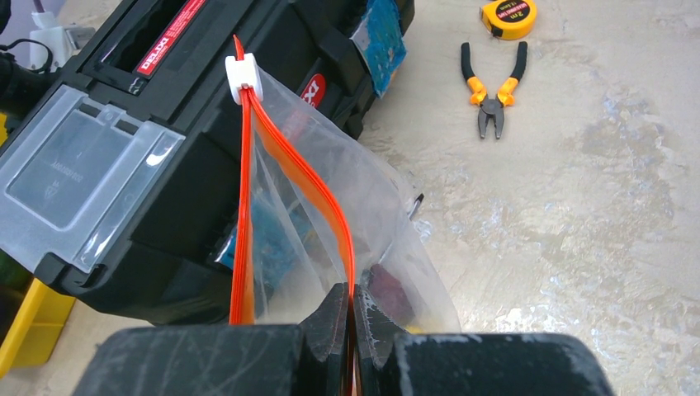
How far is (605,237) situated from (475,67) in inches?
9.72

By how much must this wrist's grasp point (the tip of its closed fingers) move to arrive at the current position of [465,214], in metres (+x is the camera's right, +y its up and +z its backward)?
(0.119, 0.024, -0.240)

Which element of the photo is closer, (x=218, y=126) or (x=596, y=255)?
(x=218, y=126)

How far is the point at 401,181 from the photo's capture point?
1.361 feet

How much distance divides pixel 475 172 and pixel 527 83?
0.433 ft

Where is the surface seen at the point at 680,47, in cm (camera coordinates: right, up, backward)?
(36.5, 17.5, -40.0)

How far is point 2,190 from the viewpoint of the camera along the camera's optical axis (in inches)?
9.92

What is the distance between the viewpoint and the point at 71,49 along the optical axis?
434mm

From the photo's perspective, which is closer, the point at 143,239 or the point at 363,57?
the point at 143,239

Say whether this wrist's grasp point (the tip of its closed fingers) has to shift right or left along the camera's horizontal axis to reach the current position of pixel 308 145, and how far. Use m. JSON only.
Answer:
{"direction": "left", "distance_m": 0.021}

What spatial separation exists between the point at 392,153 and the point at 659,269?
28.5 centimetres

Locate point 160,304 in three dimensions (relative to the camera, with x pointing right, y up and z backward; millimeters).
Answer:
(-133, -69, -241)

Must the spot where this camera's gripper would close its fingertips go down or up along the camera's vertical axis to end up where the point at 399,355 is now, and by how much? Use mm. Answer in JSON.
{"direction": "up", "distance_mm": 22}

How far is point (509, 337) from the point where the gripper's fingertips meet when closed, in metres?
0.116

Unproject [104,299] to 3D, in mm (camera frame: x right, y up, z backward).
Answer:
(-153, -59, -216)

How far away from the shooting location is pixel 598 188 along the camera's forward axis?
36.5 centimetres

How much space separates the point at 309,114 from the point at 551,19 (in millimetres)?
433

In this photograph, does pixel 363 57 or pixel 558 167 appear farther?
pixel 558 167

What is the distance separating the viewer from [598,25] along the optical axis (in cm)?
43.3

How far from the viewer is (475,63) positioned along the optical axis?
0.450m

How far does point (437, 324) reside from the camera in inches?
13.32

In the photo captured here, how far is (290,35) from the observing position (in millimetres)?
272

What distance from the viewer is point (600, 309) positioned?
0.326 m

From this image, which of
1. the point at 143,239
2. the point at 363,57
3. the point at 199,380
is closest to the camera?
the point at 199,380

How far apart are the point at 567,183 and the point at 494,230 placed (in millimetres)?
91

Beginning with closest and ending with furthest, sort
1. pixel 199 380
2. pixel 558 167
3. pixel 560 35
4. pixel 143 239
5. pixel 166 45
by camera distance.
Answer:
pixel 199 380, pixel 143 239, pixel 166 45, pixel 558 167, pixel 560 35

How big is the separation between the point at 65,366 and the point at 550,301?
549mm
